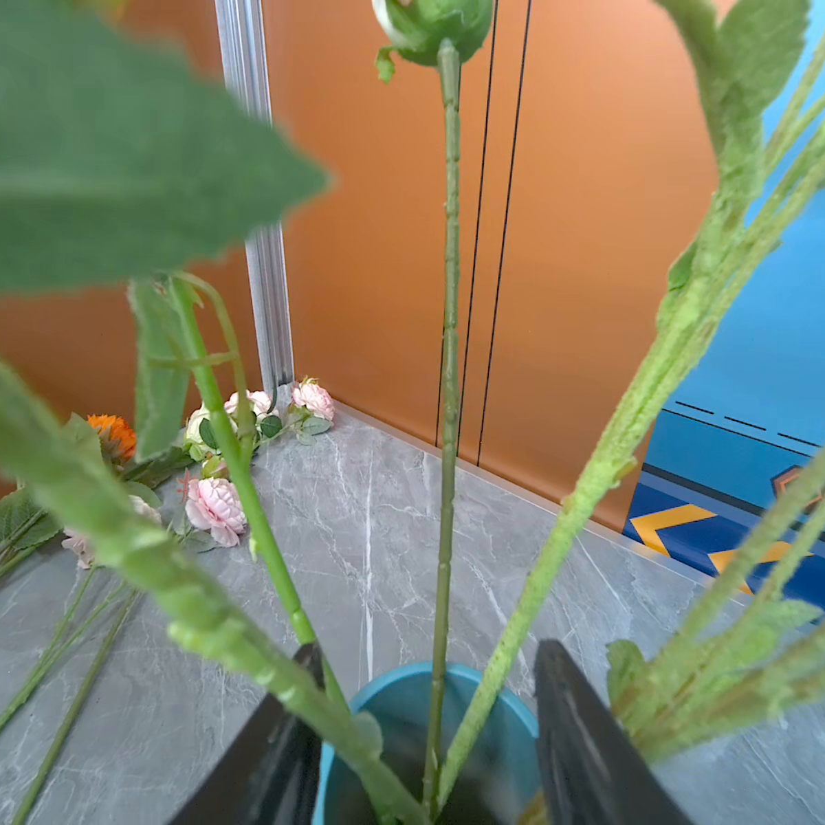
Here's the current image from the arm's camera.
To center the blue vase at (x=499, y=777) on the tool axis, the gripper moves 1.0 inches right and 3.4 inches down.
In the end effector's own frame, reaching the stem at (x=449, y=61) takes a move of 0.3 inches right, 4.2 inches up and 3.1 inches forward.
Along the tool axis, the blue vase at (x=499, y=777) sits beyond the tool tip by 0.9 inches.
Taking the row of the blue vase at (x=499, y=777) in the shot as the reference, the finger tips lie above it.
